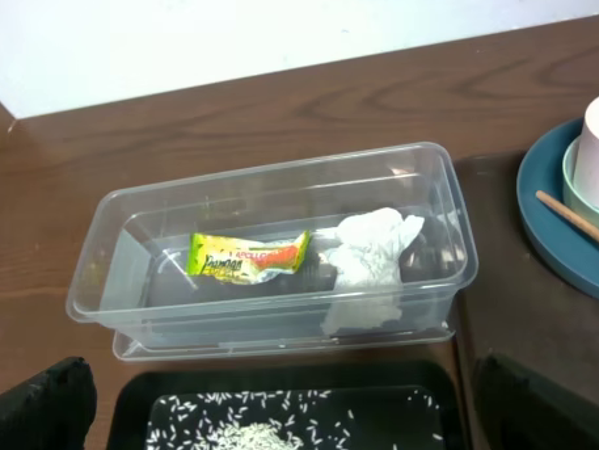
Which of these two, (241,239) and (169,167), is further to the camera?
(169,167)

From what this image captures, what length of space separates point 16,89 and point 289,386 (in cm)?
66.2

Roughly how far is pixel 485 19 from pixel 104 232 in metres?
0.535

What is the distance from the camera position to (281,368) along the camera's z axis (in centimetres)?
37.2

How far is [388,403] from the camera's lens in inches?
13.47

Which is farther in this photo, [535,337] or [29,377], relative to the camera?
[29,377]

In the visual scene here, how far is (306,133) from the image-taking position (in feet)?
1.791

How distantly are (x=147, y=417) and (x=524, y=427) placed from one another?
0.368 m

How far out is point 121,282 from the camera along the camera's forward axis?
404 millimetres

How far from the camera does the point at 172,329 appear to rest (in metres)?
0.354

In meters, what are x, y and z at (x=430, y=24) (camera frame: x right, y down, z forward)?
(0.172, -0.265, 0.569)

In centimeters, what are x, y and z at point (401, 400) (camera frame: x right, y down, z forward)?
(8.1, 14.0, 34.1)

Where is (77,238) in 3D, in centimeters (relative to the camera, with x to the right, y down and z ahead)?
(-28.2, 1.7, 52.6)

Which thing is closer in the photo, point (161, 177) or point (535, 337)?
point (535, 337)

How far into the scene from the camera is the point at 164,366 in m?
0.399

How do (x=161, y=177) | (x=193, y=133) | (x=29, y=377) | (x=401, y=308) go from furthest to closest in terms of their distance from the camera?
(x=193, y=133), (x=161, y=177), (x=29, y=377), (x=401, y=308)

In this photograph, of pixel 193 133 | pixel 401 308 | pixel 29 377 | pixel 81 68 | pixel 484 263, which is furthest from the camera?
pixel 81 68

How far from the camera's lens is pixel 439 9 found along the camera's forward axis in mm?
554

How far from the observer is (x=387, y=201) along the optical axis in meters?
0.408

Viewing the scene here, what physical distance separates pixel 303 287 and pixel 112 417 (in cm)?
20.1

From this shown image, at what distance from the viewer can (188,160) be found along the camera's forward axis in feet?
1.850

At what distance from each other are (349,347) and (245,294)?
0.112 meters

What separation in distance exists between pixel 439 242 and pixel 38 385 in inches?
13.11
